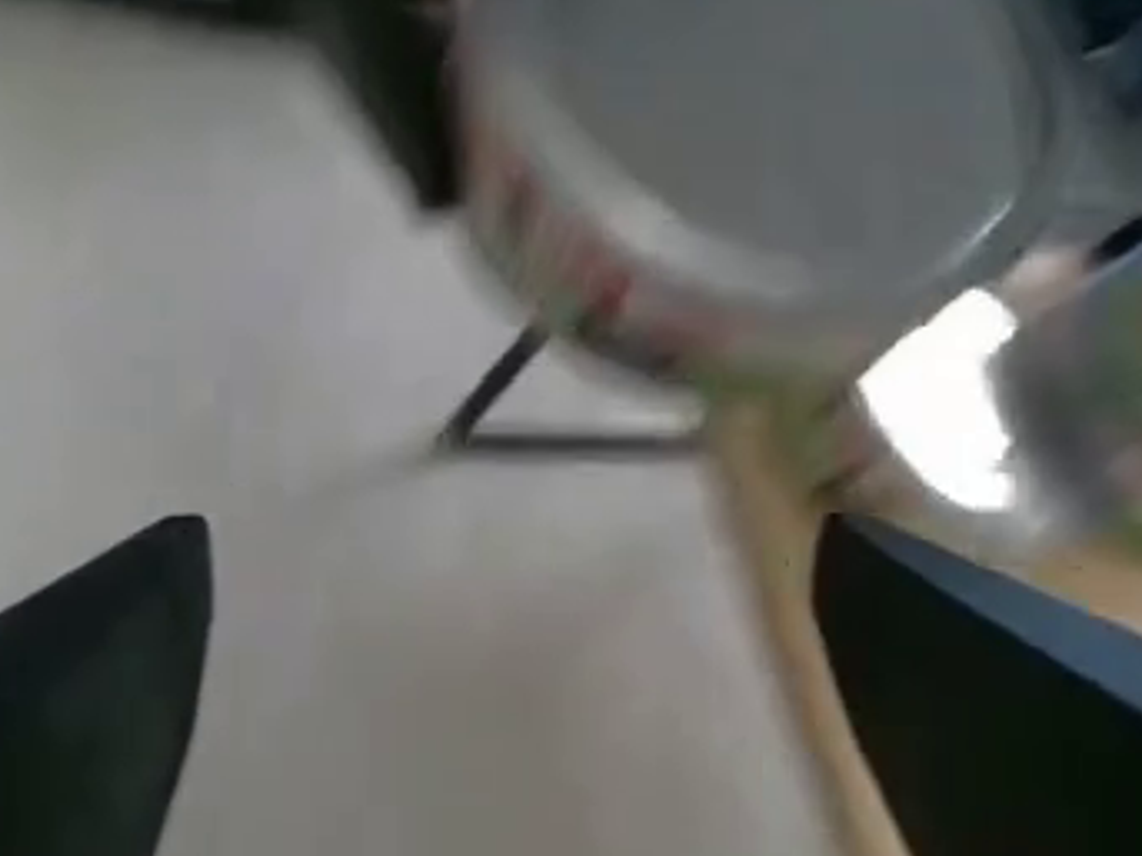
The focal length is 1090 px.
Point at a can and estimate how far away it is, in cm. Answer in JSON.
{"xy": [764, 64], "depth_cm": 14.0}
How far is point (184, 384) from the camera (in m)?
0.395
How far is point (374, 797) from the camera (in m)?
0.344
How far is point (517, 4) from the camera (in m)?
0.138
